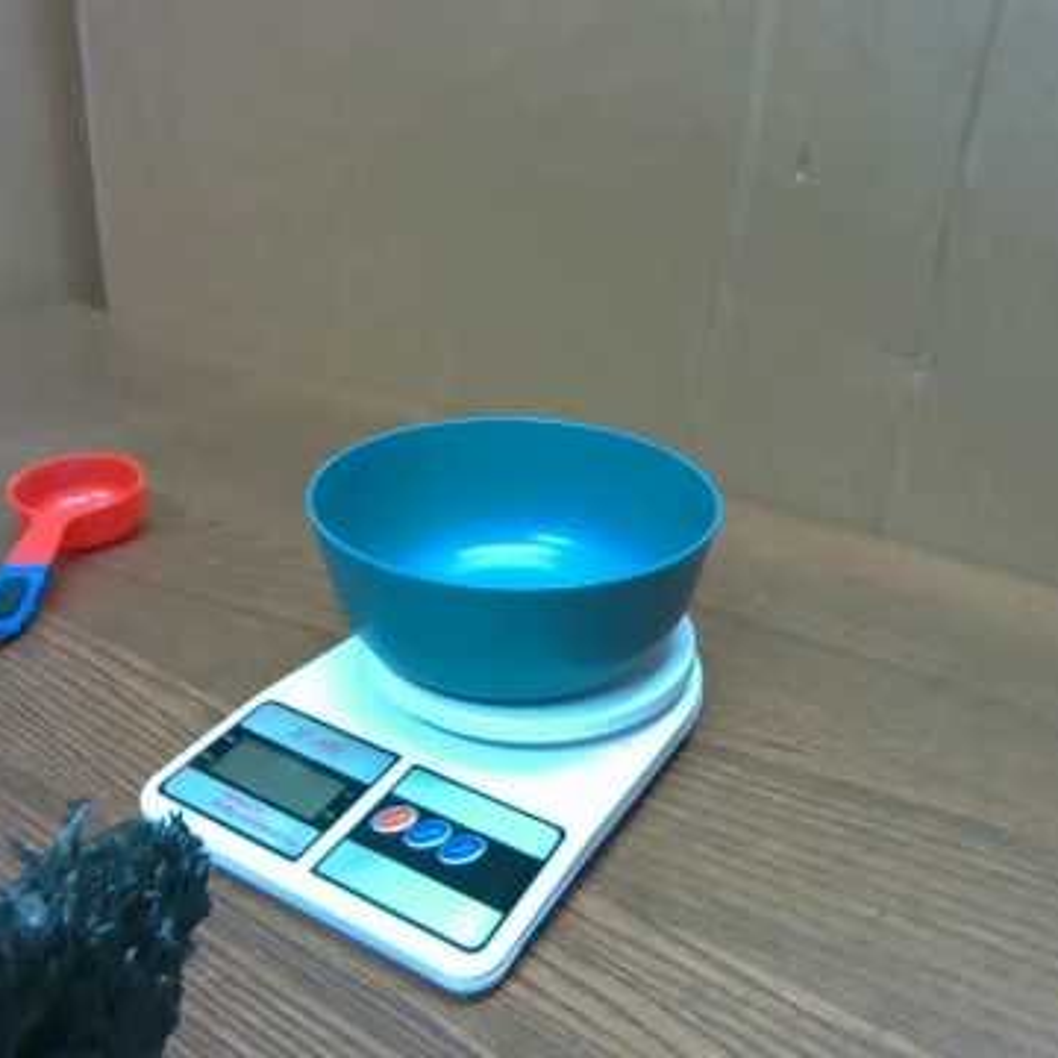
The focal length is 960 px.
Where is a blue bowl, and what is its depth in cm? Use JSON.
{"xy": [518, 530], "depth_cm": 47.2}
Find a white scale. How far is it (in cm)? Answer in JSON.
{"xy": [415, 809], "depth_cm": 33.7}
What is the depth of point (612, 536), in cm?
46.3
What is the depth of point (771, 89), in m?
0.59
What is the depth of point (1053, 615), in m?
0.57
